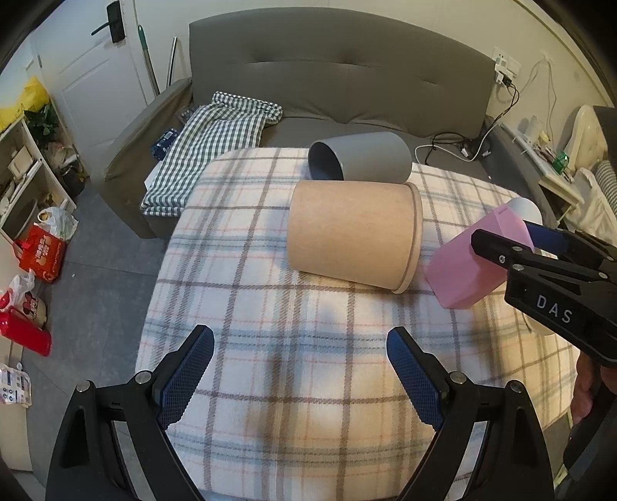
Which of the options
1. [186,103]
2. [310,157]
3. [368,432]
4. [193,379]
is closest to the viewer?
[193,379]

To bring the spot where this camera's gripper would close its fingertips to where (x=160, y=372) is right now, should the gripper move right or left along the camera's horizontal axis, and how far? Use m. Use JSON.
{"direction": "left", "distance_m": 0.050}

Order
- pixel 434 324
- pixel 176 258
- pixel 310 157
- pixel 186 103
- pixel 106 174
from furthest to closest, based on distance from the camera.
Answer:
1. pixel 186 103
2. pixel 106 174
3. pixel 310 157
4. pixel 176 258
5. pixel 434 324

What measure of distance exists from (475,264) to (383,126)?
31.04 inches

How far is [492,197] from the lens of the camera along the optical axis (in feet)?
0.910

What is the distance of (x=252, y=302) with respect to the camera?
190mm

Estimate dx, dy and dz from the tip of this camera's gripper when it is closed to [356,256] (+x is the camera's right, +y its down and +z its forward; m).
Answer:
(0.037, -0.040, 0.019)

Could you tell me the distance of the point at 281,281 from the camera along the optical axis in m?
0.199

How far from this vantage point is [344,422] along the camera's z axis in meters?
0.142

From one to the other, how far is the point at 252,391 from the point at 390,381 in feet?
0.343

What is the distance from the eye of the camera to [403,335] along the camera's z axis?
0.318 ft

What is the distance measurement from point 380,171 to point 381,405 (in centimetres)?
20.6

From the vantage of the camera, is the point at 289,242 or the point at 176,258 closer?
the point at 289,242

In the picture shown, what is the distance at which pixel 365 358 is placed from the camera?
0.552 feet

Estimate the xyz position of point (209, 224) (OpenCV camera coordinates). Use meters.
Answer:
(-0.093, -0.041, 0.231)

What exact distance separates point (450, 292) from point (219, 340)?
19.7cm

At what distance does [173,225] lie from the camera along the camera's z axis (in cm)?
56.9

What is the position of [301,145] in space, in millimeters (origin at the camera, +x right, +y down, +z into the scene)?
(5, -350, 641)

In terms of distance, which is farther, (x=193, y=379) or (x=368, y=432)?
(x=368, y=432)

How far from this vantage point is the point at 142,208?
0.504 m

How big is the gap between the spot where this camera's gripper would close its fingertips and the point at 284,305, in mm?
60

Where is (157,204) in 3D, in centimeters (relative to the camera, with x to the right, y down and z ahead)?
(-35.2, -14.7, 49.7)

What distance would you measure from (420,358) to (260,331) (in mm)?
127

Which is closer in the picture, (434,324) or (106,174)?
(434,324)

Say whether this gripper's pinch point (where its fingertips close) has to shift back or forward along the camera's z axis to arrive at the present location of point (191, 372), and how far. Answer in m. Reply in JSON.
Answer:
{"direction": "back", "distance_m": 0.048}

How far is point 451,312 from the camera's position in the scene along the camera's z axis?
0.612 ft

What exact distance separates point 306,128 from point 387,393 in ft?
2.525
